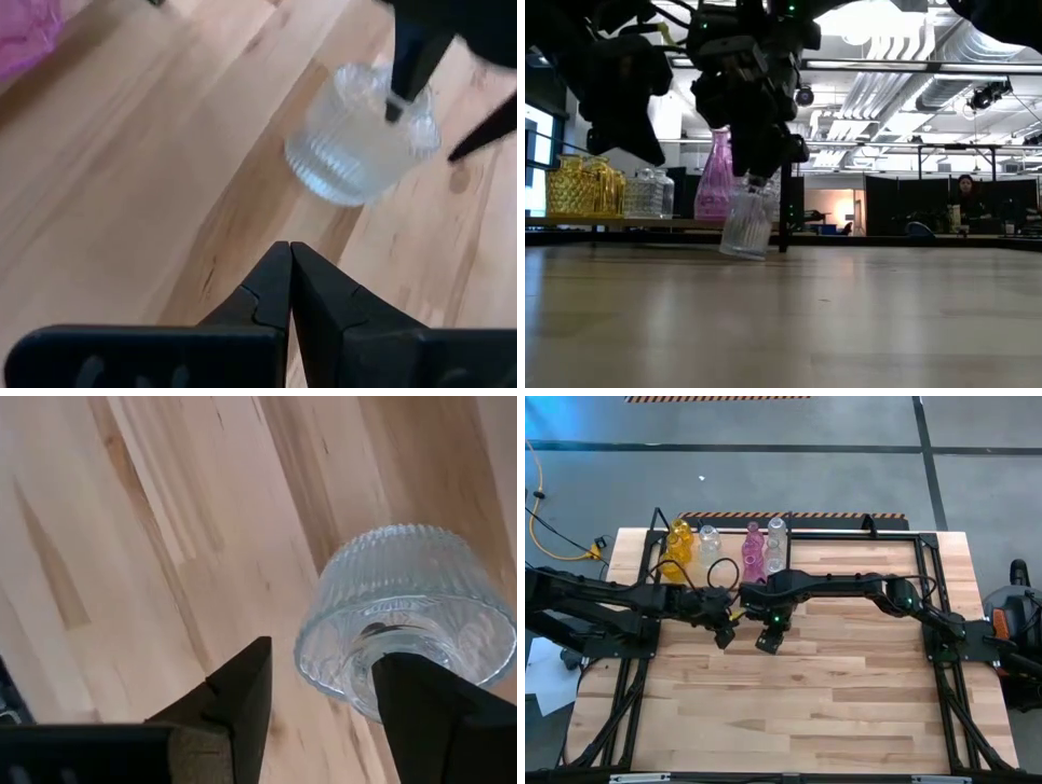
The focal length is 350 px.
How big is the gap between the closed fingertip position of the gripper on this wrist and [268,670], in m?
0.024

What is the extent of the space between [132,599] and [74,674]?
10.5 centimetres

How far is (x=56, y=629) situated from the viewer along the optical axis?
0.292 meters

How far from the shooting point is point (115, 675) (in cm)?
27.8

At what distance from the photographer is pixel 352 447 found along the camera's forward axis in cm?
15.8

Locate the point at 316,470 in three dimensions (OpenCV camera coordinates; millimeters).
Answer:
(28, -58, 168)

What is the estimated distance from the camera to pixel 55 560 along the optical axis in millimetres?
268

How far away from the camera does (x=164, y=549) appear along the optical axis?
0.729ft

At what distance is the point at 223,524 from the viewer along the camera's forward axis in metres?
0.199

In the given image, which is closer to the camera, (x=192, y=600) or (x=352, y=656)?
(x=352, y=656)

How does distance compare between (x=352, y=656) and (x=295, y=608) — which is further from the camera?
(x=295, y=608)

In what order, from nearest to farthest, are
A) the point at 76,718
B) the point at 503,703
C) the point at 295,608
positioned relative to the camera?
the point at 503,703
the point at 295,608
the point at 76,718

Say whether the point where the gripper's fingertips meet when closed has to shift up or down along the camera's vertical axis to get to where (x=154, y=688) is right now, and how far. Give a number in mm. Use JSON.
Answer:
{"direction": "down", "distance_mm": 54}

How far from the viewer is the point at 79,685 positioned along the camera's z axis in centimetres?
30.1

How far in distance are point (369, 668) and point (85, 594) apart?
0.231m

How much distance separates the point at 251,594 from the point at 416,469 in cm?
10.8

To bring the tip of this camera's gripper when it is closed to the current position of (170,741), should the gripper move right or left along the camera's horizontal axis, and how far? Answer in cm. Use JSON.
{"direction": "left", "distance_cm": 2.9}

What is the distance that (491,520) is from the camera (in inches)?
5.56

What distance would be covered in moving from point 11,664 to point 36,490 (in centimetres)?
17.2

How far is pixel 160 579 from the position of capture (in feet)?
0.756

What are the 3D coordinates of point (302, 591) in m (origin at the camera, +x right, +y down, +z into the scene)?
(0.025, 0.001, 0.189)

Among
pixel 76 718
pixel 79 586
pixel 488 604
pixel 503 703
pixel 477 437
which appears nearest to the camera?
pixel 503 703

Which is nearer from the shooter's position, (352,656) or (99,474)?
(352,656)

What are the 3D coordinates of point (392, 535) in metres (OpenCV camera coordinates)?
(0.049, -0.020, 0.123)

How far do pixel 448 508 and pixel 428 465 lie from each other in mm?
21

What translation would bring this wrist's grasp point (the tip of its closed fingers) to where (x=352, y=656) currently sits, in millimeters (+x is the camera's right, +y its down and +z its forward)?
(7, 1, -9)

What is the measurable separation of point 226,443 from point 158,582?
9.8 centimetres
